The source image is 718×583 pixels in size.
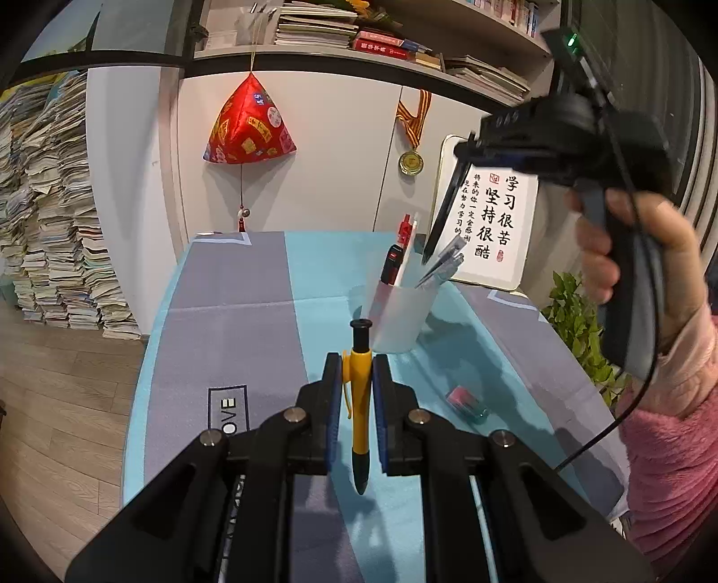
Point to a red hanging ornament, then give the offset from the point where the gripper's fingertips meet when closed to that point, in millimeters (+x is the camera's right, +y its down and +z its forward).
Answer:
(249, 125), offset (-191, -323, 254)

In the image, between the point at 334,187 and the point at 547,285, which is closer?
the point at 334,187

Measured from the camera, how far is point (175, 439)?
0.17 metres

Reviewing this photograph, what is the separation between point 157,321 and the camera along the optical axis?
0.26 meters

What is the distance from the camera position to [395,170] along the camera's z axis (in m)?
0.65

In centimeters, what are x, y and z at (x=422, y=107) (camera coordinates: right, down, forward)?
(14.9, -44.4, 53.8)

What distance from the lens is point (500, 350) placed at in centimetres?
32.7

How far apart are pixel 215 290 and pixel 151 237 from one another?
40.8 cm

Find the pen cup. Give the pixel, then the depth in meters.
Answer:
(401,314), 0.261 meters

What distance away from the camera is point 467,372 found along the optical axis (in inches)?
11.51

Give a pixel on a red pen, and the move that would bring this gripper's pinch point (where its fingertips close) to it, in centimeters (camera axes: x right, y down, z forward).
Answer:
[404, 233], offset (4.6, -9.5, 14.5)

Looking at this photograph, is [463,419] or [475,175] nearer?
[463,419]

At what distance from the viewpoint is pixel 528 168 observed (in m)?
0.18

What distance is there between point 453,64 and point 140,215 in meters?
0.99

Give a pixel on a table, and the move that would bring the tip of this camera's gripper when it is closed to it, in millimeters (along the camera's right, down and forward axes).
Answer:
(234, 314), offset (-150, -9, 172)

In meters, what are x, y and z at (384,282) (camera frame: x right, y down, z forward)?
(0.021, -0.009, 0.242)

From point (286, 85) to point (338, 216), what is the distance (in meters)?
0.36

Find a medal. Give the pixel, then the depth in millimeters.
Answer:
(411, 162), 626 millimeters

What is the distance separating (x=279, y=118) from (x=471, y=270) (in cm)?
46.5

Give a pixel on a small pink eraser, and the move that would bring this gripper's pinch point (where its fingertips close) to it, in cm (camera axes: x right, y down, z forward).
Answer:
[464, 398], offset (10.8, 7.5, 12.5)

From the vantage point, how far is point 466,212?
0.41 m

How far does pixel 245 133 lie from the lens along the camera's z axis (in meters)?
0.38

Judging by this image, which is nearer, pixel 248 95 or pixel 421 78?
pixel 248 95
